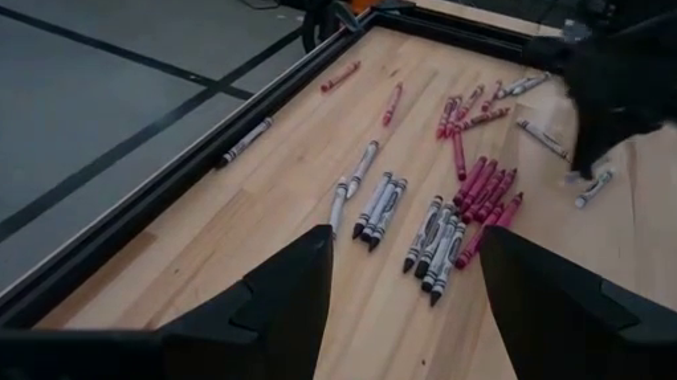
Query: The distance from the gripper fingertips to the magenta crayon at pixel (469,182) is what in mm? Roughly is fine. Just the number.
Result: 320
Query: how far is the grey crayon at pixel (371,147) off the gripper centerline, left or right in mm? Roughly is fine.
Result: left 16
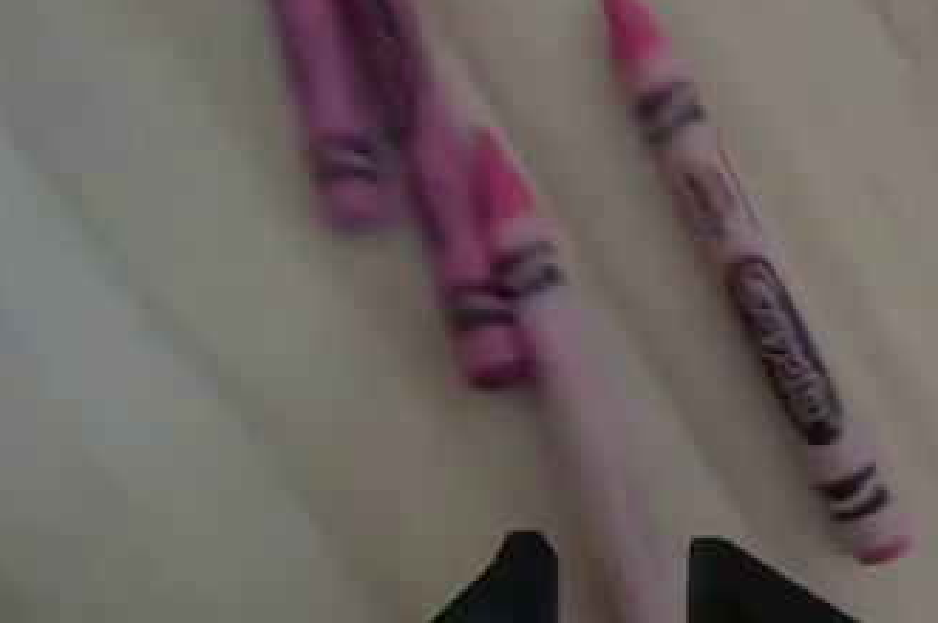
Query: The distance from the gripper fingertips to the short magenta wax crayon at pixel (304,12) is what in mm? Roughly is fine. Just the number.
Result: 83
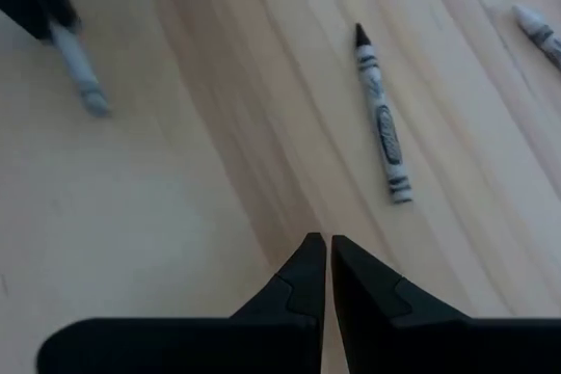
Query: The distance from the gripper fingertips to the grey crayon at pixel (365,53) is what in mm? Roughly is fine. Just the number.
Result: 104
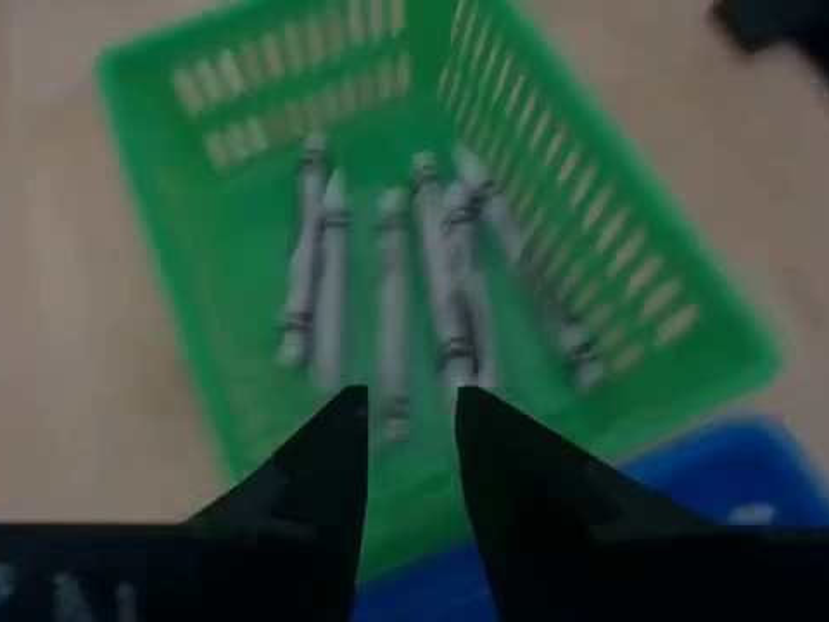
Query: The distance from the gripper fingertips to the green tray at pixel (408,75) is what in mm? Roughly is fine. Just the number.
Result: 128
